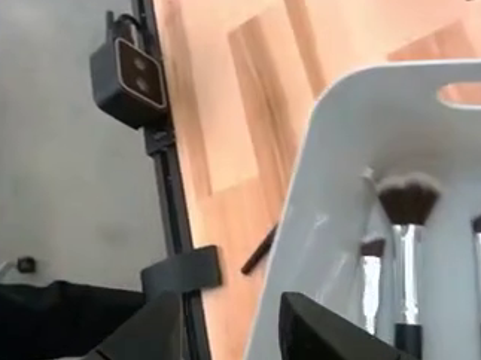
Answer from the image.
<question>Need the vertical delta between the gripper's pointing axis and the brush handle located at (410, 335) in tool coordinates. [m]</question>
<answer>down 0.064 m</answer>
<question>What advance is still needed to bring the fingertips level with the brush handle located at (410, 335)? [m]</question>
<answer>0.090 m</answer>
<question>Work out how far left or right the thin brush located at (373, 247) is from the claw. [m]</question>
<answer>right 0.081 m</answer>
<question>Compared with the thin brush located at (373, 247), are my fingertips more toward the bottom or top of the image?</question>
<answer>bottom</answer>
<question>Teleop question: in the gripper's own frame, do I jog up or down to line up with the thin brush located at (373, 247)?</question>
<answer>down</answer>
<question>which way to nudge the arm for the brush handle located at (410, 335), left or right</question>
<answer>right</answer>
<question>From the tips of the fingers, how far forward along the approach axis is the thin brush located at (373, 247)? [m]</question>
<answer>0.125 m</answer>
